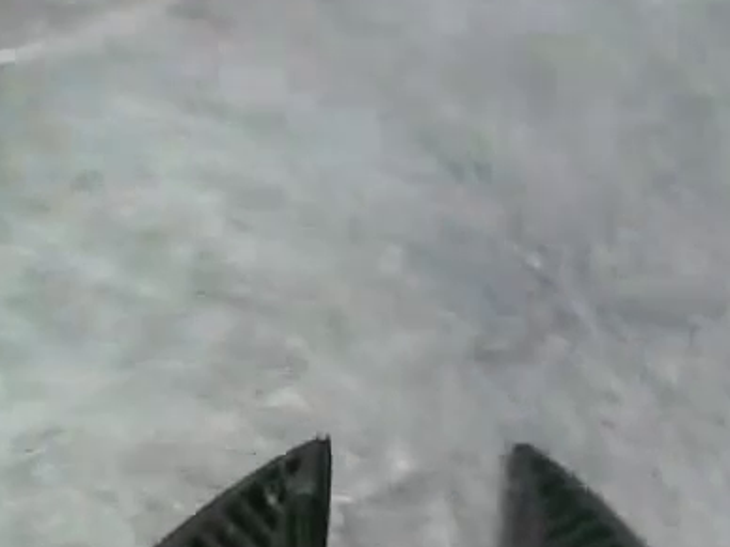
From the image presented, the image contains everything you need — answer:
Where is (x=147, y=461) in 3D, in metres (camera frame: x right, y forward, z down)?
(-0.054, 0.214, 0.047)

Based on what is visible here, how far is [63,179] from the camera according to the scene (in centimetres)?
21.8

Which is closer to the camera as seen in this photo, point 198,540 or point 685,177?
point 198,540

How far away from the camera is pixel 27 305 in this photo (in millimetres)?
216

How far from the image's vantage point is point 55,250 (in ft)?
0.710

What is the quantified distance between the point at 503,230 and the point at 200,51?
8.8 cm

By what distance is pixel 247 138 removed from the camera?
218 mm

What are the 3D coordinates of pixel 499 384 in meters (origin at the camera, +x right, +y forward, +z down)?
(0.035, 0.216, 0.029)

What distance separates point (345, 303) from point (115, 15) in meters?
0.090

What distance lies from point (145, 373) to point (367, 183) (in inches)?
2.89

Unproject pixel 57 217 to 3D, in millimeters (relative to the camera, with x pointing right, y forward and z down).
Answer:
(-75, 217, -14)

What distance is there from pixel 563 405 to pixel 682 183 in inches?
2.59

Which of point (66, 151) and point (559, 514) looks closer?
point (559, 514)

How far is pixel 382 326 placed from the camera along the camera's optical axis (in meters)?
0.216

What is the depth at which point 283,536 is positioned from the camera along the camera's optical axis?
11.1 centimetres

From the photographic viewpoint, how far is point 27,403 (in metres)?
0.214

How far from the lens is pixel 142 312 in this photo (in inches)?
8.50

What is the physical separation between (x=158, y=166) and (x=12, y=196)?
36mm

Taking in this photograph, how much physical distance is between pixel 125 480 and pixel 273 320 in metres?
0.054

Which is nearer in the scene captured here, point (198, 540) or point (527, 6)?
point (198, 540)

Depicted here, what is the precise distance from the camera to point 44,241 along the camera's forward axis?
217mm
